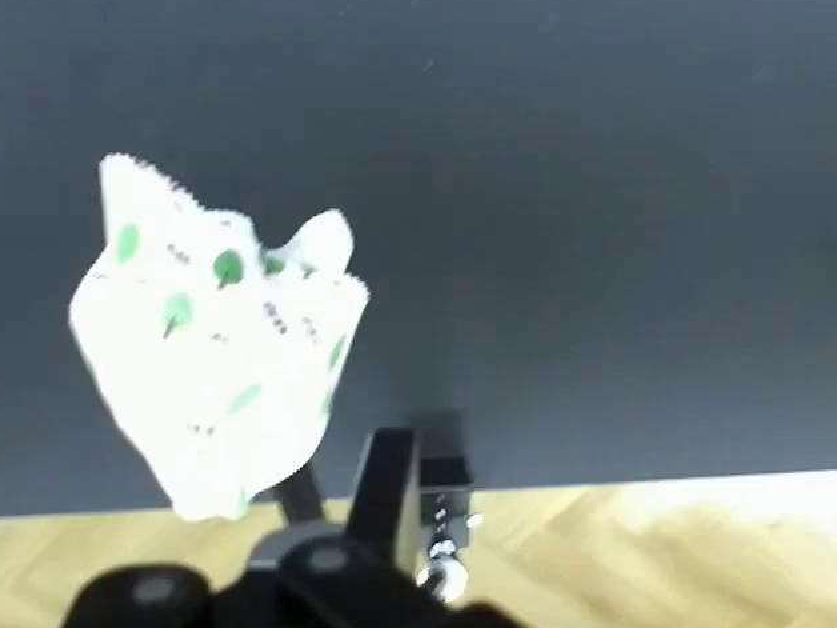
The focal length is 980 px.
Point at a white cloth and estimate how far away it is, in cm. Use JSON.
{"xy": [217, 360], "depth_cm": 34.5}
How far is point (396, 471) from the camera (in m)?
0.139
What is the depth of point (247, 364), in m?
0.354
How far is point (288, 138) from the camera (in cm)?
58.6
